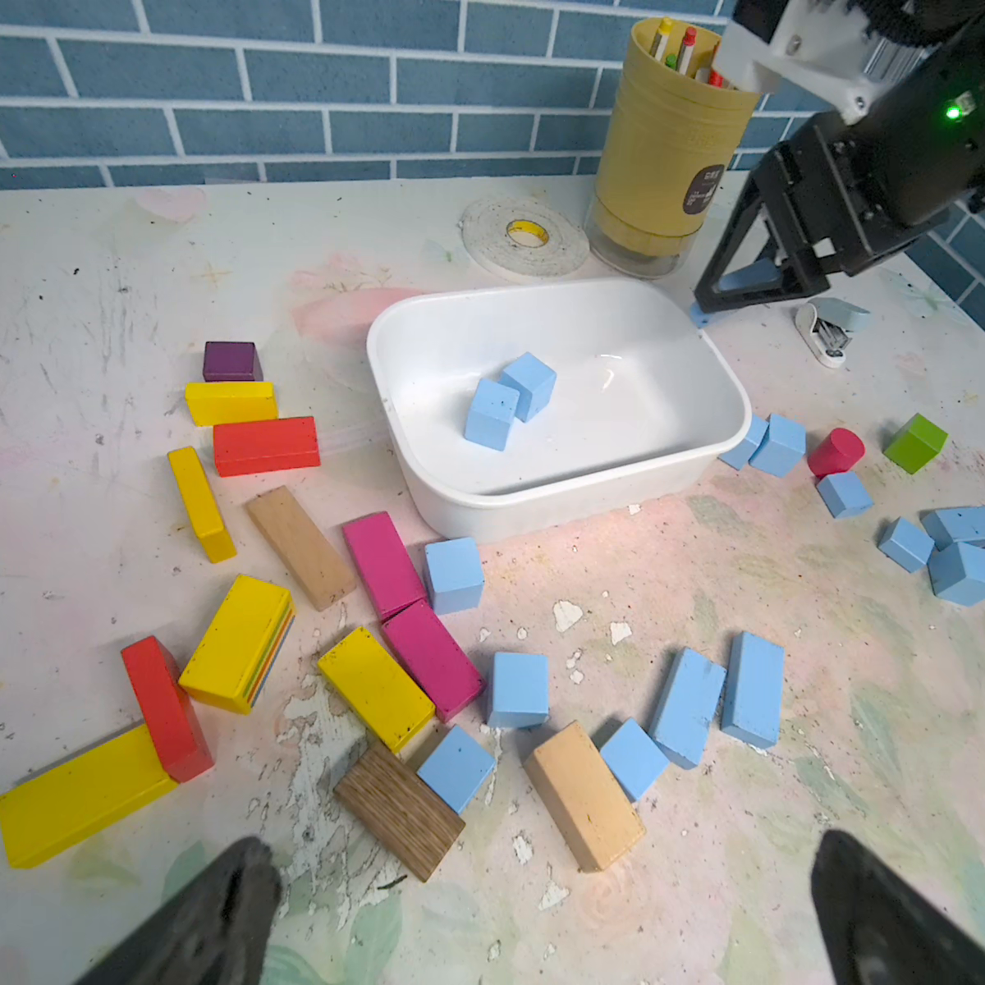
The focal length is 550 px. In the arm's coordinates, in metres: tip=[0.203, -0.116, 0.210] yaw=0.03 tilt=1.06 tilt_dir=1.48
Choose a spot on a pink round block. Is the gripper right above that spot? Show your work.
Pink round block: at (836, 452)
Spot straight below the gripper: (447, 884)
Error right in the image ~ 0.272 m
Error up in the image ~ 0.269 m
Image right, in the arm's axes = (cos(yaw), sin(yaw)) = (cos(0.03), sin(0.03)) = (1.000, 0.030)
Image up, in the arm's axes = (-sin(yaw), cos(yaw)) = (-0.030, 1.000)
Move = error right * image right + error up * image up = 0.272 * (1.000, 0.030) + 0.269 * (-0.030, 1.000) = (0.264, 0.277) m
Target = tip + move = (0.203, -0.116) + (0.264, 0.277) = (0.467, 0.161) m
Length of the move = sqrt(0.264**2 + 0.277**2) = 0.383 m
Lined up (within 0.02 m)? 0.383 >= 0.02, so no
